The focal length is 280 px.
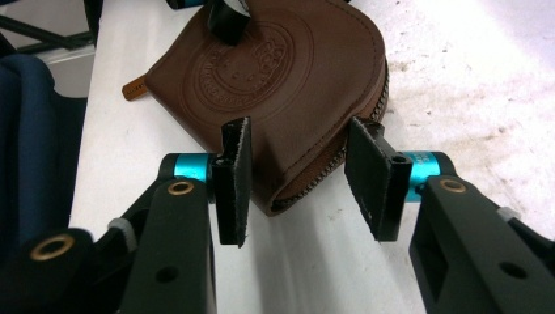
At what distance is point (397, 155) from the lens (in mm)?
77

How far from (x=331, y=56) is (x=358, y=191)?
0.061 m

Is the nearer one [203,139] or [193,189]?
[193,189]

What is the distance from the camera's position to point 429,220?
70 millimetres

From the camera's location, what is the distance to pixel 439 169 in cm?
8.1

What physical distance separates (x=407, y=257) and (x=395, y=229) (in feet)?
0.108

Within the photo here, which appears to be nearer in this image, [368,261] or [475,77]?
[368,261]

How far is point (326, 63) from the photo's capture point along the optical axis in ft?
0.398

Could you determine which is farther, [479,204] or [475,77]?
[475,77]

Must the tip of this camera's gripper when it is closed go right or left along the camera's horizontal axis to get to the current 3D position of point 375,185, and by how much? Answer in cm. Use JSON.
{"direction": "right", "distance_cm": 2.0}

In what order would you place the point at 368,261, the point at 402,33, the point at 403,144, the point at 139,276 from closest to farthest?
the point at 139,276 → the point at 368,261 → the point at 403,144 → the point at 402,33

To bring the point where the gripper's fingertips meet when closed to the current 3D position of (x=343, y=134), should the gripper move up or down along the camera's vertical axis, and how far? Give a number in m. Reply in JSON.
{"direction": "up", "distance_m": 0.017}

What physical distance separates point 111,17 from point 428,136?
0.792 feet

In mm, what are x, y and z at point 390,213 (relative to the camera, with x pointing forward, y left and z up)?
(79, -32, -16)

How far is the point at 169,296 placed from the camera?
4.4cm

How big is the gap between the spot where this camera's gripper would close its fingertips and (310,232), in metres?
0.023

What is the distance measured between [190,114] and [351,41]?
79 mm

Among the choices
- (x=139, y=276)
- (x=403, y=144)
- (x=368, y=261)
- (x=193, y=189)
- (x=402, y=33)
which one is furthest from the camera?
(x=402, y=33)

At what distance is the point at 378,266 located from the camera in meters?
0.106

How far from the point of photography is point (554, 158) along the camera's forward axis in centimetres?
11.6

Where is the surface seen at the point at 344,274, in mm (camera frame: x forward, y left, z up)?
(106, -26, -44)

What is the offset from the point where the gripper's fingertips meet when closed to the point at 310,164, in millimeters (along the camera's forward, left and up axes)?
(0, -5, 6)

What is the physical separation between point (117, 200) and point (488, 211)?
14.8 centimetres

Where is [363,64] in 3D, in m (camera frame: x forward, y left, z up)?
(0.117, -0.036, 0.038)

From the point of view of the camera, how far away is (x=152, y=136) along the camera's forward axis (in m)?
0.157

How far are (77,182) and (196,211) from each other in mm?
123

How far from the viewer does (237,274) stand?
113 millimetres
